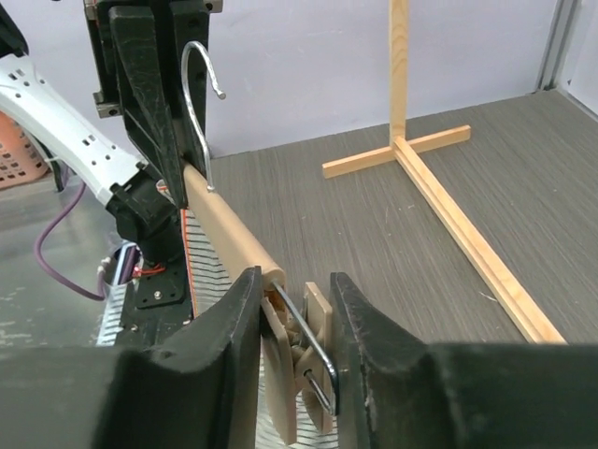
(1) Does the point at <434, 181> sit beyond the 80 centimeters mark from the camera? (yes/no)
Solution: No
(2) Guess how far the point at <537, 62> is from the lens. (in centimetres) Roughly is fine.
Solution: 81 centimeters
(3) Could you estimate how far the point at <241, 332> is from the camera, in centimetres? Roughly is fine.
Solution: 9 centimeters
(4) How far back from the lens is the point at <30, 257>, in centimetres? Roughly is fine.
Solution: 69 centimeters
